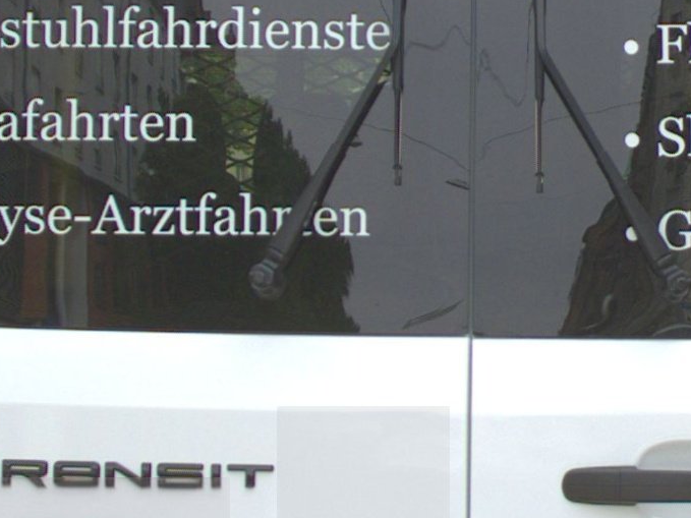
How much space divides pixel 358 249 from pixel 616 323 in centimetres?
30

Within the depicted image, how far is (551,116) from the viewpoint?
367 centimetres

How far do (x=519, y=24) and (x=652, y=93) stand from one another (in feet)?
0.54

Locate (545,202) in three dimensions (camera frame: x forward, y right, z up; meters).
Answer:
(3.75, 0.21, 0.06)

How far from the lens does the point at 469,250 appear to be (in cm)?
373

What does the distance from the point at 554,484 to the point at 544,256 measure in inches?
9.7

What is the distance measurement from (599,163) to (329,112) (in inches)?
11.8

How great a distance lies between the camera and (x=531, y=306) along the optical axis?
12.4ft

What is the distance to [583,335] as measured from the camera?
12.5 feet

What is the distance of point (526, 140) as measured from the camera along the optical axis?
3732 millimetres

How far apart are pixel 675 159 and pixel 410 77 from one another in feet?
0.99

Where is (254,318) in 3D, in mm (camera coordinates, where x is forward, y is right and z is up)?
(3783, -98, -64)

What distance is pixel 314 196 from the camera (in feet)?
12.6

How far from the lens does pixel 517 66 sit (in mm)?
3803

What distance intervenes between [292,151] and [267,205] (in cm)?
7

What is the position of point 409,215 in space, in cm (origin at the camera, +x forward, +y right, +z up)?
(374, 7, 5)

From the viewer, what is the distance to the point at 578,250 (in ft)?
12.2

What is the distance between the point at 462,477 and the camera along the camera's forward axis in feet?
12.4
